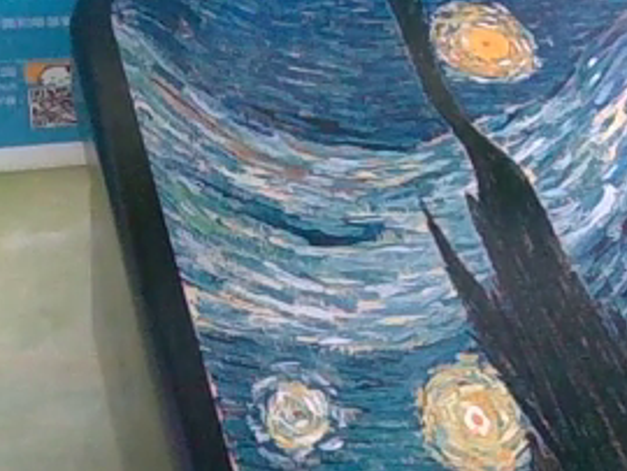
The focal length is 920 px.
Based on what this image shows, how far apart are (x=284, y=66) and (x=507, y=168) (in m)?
0.035

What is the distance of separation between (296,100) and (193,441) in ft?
0.172

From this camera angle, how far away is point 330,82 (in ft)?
0.436

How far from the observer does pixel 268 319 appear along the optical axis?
109 mm

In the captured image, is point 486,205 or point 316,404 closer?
point 316,404

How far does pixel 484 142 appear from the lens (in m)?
0.132

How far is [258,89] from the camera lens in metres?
0.129

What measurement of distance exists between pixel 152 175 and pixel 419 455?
0.048 m

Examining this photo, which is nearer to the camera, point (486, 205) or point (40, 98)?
point (486, 205)

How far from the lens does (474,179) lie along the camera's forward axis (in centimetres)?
12.8

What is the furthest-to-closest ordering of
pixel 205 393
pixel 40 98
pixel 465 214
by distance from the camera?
pixel 40 98 > pixel 465 214 > pixel 205 393

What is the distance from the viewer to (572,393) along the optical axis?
0.112m

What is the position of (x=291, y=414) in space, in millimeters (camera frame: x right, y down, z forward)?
(-2, 20, 103)

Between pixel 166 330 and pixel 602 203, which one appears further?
pixel 602 203

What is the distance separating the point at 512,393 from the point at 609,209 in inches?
1.38

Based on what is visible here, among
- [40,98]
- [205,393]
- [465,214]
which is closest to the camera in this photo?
[205,393]

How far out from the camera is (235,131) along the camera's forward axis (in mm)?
124

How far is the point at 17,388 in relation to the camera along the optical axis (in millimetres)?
184

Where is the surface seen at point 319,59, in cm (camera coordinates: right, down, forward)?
(0.1, -2.5, 13.5)

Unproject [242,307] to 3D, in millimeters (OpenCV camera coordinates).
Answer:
(-8, 9, 109)

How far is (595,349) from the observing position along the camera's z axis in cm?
11.6

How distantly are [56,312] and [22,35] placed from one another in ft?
0.188

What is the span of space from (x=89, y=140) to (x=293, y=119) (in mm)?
27
